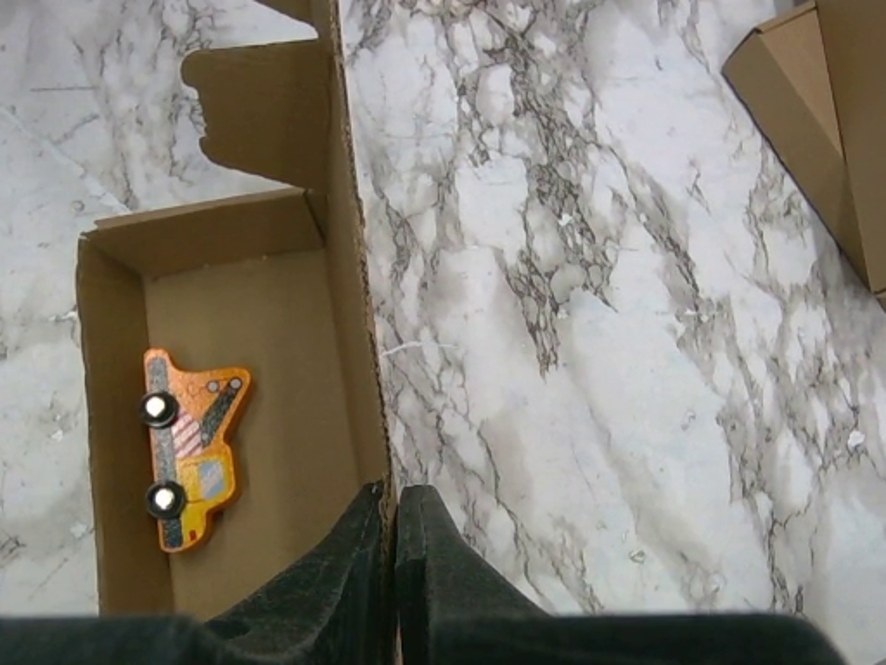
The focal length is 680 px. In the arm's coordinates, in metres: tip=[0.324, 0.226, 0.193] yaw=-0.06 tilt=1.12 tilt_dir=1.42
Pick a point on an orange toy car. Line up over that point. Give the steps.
Orange toy car: pixel (191, 409)
Going straight down, the gripper lands at: (336, 536)
Error right in the image ≈ -0.065 m
Error up in the image ≈ 0.052 m
Image right, in the arm's axes = (cos(yaw), sin(yaw)) = (cos(-0.06), sin(-0.06)) = (0.998, -0.060)
Image up, in the arm's axes = (-sin(yaw), cos(yaw)) = (0.060, 0.998)
Move = error right × image right + error up × image up = -0.065 × (0.998, -0.060) + 0.052 × (0.060, 0.998) = (-0.062, 0.056) m
New position = tip + move = (0.324, 0.226) + (-0.062, 0.056) = (0.262, 0.282) m
Distance to move = √((-0.062)² + 0.056²) = 0.084 m
Lined up before the move (within 0.02 m)? 0.084 ≥ 0.02, so no
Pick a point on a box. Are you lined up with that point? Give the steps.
Box: pixel (776, 70)
Going straight down, the gripper lands at: (336, 536)
Error right in the image ≈ 0.242 m
Error up in the image ≈ 0.262 m
Image right, in the arm's axes = (cos(yaw), sin(yaw)) = (cos(-0.06), sin(-0.06)) = (0.998, -0.060)
Image up, in the arm's axes = (-sin(yaw), cos(yaw)) = (0.060, 0.998)
Move = error right × image right + error up × image up = 0.242 × (0.998, -0.060) + 0.262 × (0.060, 0.998) = (0.257, 0.247) m
New position = tip + move = (0.324, 0.226) + (0.257, 0.247) = (0.581, 0.473) m
Distance to move = √(0.257² + 0.247²) = 0.356 m
Lined up (within 0.02 m)? 0.356 ≥ 0.02, so no
